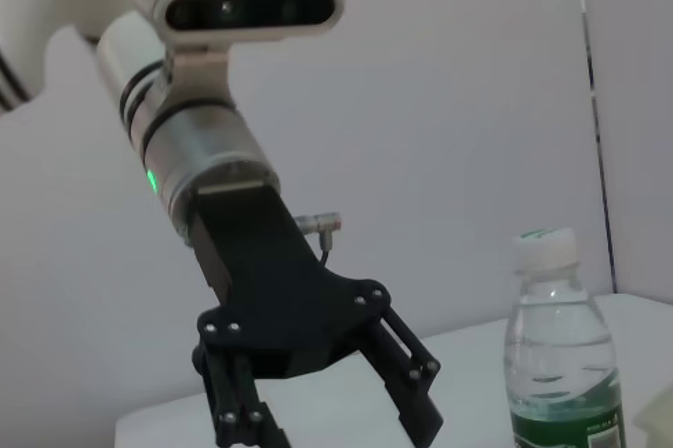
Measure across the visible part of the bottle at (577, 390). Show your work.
Physical span ≈ 5.9 cm
Edge pixels: (508, 399), (619, 385)
Span in pixels = √((619 - 508)² + (399 - 385)²) = 112 px
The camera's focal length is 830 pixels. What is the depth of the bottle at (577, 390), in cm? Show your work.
Depth = focal length · physical span / span in pixels = 830 · 5.9 / 112 = 43.7 cm
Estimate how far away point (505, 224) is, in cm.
96.5
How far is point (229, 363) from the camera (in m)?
0.364
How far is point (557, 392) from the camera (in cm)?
45.0
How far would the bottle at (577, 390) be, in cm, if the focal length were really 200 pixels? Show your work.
Depth = focal length · physical span / span in pixels = 200 · 5.9 / 112 = 10.5 cm
